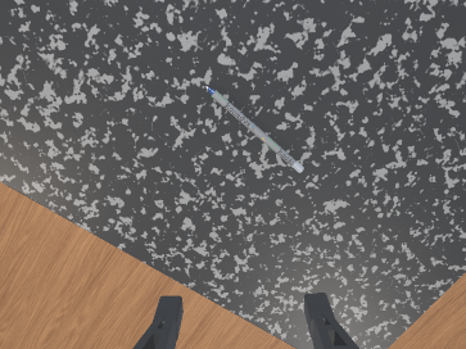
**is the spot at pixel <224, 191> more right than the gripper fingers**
No.

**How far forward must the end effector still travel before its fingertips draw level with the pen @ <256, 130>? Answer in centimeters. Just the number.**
26.1

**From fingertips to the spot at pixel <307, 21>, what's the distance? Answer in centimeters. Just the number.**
29.5

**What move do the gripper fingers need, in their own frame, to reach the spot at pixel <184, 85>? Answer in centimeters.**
left: 5.1; up: 6.2; forward: 26.7

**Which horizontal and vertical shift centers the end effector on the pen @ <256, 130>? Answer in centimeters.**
right: 1.5; up: 2.2

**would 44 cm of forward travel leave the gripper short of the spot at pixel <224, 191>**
No.

